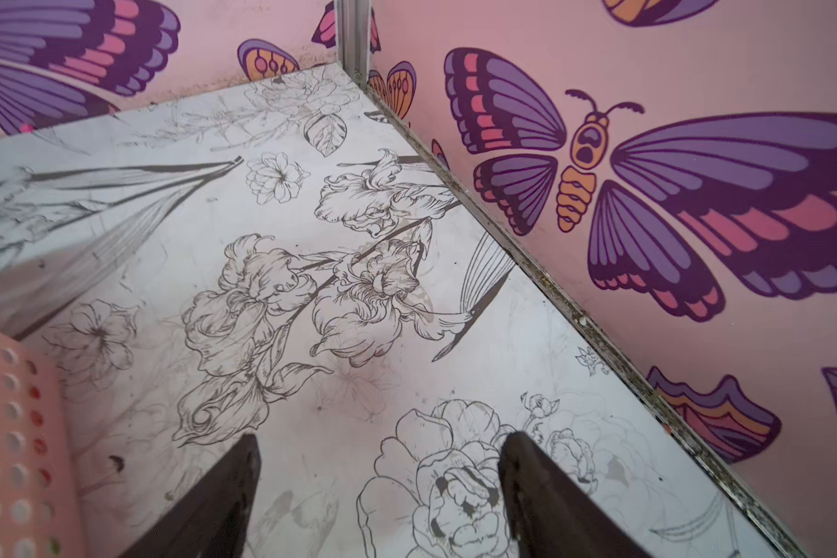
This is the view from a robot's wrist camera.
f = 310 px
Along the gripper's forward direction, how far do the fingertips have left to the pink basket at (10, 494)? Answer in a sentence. Counting only the direction the gripper points, the pink basket is ahead of the jaw tips by 1.1 cm.
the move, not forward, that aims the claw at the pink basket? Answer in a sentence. Centering the claw on the pink basket means moving it 14.8 cm left and 4.1 cm down.
